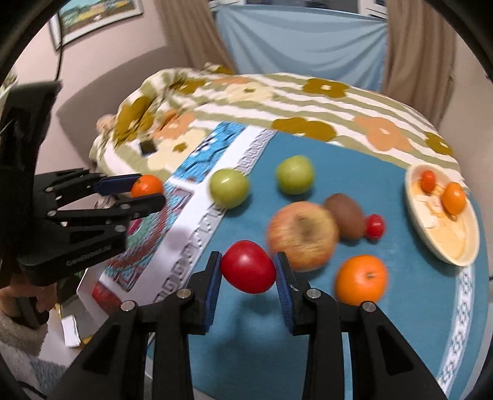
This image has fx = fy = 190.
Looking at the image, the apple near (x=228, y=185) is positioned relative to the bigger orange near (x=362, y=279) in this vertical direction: up.
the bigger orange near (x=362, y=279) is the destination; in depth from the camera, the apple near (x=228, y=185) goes closer
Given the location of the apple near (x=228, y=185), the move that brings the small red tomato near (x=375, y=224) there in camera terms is 6.9 inches to the left, 1.8 inches up and 1.4 inches forward.
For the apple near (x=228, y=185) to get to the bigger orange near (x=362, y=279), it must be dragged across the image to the right.
